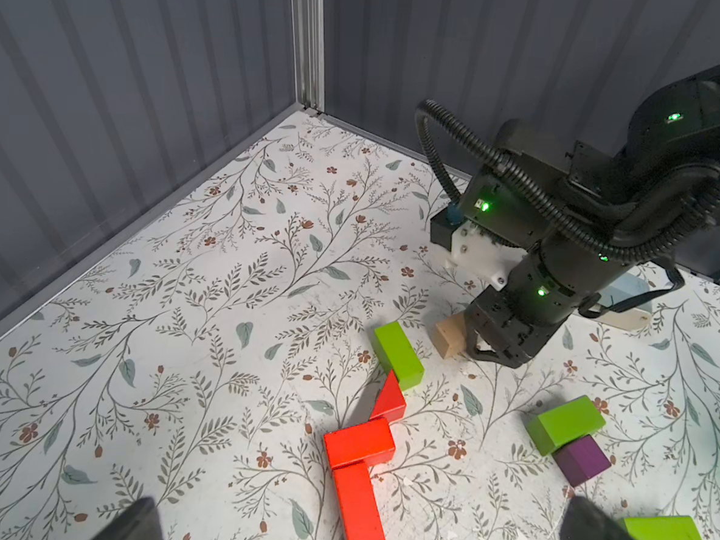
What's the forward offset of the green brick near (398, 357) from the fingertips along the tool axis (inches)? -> About 10.8 inches.
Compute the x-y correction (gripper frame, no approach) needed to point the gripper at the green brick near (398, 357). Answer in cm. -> Shift 3.9 centimetres right and 15.9 centimetres down.
